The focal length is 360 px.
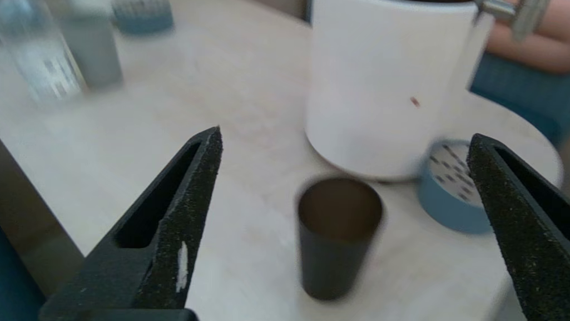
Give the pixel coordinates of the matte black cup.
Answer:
(336, 236)

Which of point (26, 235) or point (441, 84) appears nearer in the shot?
point (441, 84)

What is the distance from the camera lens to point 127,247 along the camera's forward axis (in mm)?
91

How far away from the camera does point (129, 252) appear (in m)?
0.083

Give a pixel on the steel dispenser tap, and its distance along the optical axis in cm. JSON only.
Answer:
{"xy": [524, 1], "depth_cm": 32.9}

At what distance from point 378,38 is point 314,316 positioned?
0.962ft

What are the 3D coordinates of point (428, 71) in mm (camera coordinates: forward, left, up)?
(382, -157, 98)

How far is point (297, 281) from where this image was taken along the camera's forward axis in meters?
0.395

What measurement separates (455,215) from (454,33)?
21.2cm

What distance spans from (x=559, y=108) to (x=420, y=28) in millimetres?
1115

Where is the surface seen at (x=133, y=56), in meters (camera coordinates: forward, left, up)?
(0.835, 0.339, 0.236)

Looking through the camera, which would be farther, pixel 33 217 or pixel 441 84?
pixel 33 217

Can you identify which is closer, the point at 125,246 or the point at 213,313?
the point at 125,246

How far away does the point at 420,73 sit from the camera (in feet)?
1.254

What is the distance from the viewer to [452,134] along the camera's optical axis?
1.925ft

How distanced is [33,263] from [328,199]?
147.7 cm

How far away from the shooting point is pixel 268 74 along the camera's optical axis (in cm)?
76.4

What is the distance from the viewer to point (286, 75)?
0.759m

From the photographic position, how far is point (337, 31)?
399 mm
